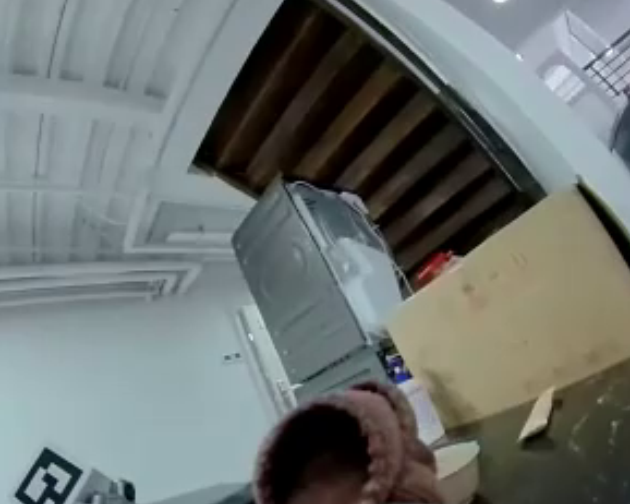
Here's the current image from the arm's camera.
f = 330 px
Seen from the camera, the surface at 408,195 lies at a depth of 8 ft.
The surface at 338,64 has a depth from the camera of 6 ft.
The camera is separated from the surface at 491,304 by 2 ft.
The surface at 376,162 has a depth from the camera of 7 ft.
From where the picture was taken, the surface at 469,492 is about 1 ft away.
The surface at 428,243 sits 9 ft from the camera.
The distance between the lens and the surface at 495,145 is 7 ft.
